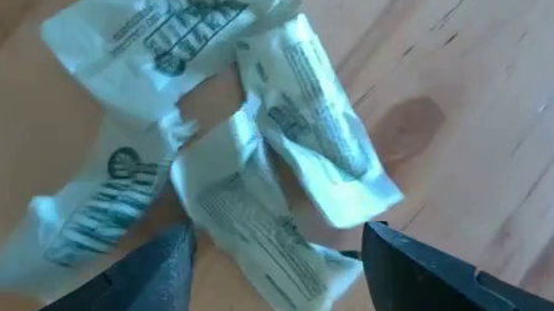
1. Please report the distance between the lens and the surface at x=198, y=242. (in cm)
Looks like 11 cm.
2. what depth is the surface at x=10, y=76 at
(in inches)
Looks like 4 in.
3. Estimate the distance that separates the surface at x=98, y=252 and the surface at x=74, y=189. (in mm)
About 16 mm, straight-line.
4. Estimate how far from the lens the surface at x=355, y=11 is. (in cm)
Somewhere near 13 cm.
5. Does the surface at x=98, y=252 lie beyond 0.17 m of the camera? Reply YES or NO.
NO
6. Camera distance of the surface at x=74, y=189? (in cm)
That's 9 cm.
